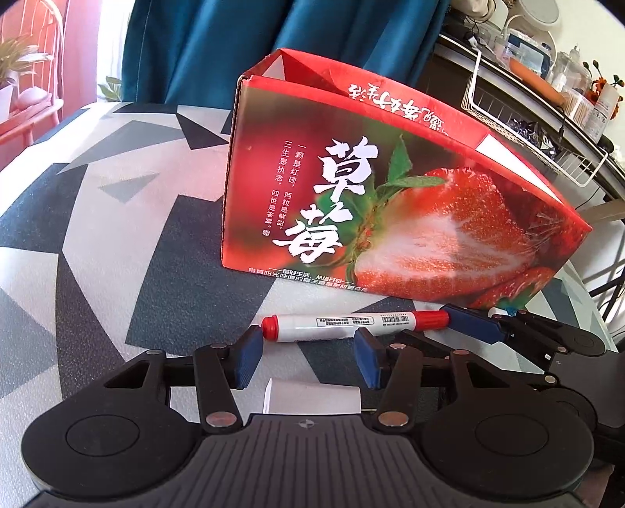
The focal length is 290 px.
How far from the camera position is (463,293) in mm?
218

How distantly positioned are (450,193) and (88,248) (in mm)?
246

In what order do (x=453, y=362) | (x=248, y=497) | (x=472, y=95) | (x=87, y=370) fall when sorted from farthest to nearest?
(x=472, y=95), (x=87, y=370), (x=453, y=362), (x=248, y=497)

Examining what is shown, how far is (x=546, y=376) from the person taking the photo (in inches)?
4.51

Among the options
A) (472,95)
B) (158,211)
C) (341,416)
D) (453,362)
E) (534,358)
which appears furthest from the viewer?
(472,95)

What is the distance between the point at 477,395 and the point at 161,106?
507mm

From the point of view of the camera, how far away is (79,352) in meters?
0.12

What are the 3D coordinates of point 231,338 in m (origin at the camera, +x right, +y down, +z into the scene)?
(-0.044, 0.043, 0.163)

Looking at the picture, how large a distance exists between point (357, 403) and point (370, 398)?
33 mm

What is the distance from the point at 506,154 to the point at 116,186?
1.429 feet

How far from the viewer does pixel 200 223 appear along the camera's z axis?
221 mm

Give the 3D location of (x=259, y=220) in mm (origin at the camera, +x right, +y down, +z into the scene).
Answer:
(-27, -25, 166)

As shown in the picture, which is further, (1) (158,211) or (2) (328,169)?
(1) (158,211)

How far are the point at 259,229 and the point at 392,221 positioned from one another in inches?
3.12

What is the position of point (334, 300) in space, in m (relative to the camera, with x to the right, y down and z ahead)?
(0.020, 0.025, 0.204)

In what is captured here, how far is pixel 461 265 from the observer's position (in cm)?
19.4

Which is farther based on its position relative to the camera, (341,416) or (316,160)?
(316,160)

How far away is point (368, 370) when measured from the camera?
0.11 meters

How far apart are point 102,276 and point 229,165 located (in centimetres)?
11.5

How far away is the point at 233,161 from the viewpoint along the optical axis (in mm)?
140

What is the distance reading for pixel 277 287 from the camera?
0.20m

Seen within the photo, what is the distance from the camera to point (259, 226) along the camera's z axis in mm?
169
